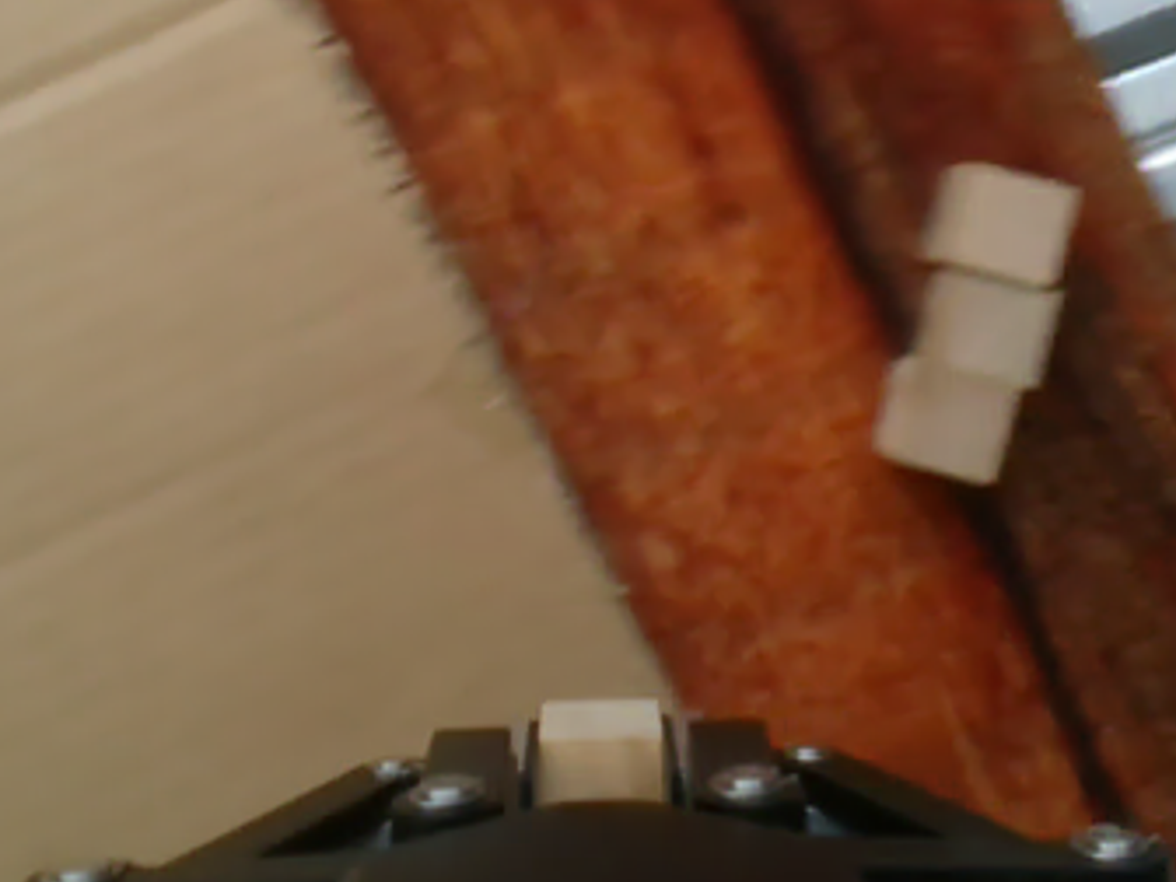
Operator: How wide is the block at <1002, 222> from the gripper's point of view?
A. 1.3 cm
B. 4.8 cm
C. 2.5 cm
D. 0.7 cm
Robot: C. 2.5 cm
